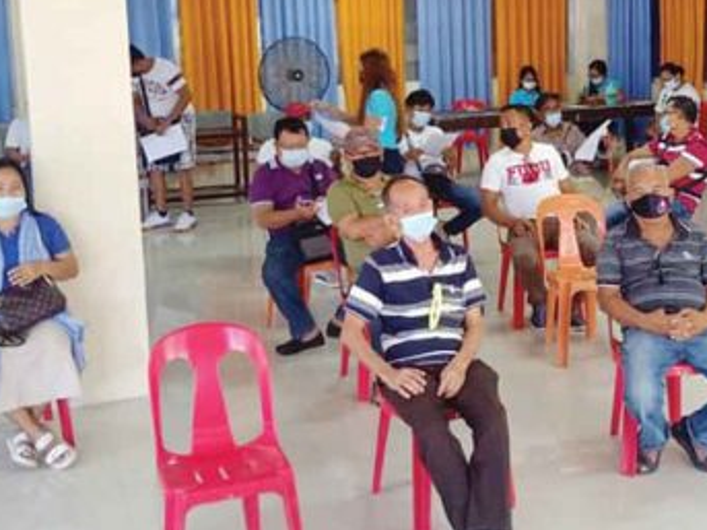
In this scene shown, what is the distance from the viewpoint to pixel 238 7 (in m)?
9.70

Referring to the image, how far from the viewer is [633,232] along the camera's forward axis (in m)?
3.74

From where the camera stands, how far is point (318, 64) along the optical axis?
8.39 metres

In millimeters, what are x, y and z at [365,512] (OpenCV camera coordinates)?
(44, 770, 3575)

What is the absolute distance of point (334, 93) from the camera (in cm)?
1004

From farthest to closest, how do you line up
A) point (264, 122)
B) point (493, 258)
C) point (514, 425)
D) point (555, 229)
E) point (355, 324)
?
point (264, 122)
point (493, 258)
point (555, 229)
point (514, 425)
point (355, 324)

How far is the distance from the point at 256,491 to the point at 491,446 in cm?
67

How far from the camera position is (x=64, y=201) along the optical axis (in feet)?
14.5

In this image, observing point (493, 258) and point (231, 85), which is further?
point (231, 85)

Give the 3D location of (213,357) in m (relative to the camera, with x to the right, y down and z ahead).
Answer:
(-0.39, 0.26, 3.24)

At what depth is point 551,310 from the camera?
17.0 ft

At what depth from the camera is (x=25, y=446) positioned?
4105 mm

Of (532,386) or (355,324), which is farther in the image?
(532,386)

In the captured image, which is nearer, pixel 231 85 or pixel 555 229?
pixel 555 229

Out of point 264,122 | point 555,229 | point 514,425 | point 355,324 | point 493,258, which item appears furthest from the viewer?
point 264,122

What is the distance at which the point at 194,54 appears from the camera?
9.71 meters

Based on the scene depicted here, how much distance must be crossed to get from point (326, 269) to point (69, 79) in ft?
5.14

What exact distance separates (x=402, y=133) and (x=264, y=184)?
2.51 metres

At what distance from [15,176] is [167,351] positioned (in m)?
1.20

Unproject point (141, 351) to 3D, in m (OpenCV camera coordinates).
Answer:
(-0.86, 0.34, 4.67)

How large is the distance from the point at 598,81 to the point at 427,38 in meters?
1.66

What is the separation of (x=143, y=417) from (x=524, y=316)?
201 centimetres

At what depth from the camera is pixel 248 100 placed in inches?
389
